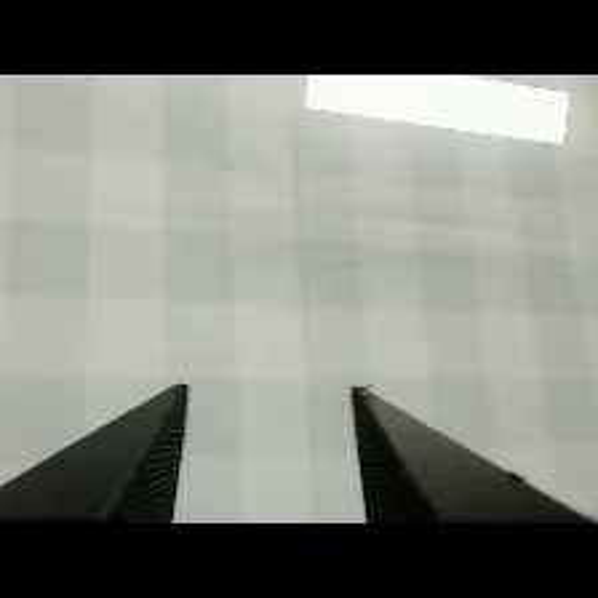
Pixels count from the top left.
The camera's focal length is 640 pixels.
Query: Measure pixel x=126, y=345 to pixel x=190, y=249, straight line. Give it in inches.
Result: 2.5 inches.
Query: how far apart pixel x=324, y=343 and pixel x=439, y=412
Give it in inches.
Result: 3.1 inches.
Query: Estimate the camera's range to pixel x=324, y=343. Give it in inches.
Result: 14.1 inches.
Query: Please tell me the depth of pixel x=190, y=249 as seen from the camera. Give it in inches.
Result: 13.7 inches.
